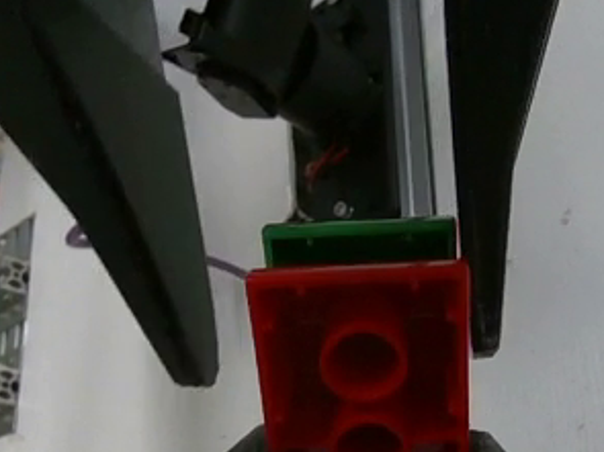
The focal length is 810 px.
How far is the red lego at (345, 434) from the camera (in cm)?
13.1
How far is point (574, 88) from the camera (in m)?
0.448
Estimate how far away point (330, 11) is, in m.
0.581
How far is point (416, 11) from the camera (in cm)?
54.4
